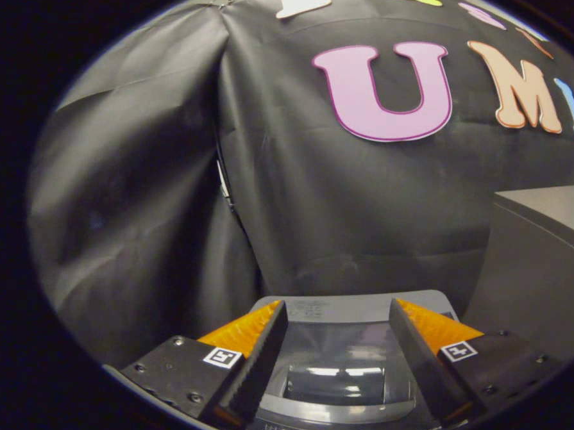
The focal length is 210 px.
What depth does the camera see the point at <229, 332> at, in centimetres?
around 10.3 centimetres
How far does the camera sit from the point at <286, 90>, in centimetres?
around 26.7 centimetres
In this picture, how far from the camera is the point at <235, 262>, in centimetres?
around 37.0 centimetres
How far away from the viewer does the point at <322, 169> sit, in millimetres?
around 294 millimetres
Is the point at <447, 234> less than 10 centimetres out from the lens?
no
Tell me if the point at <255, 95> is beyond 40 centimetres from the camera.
no
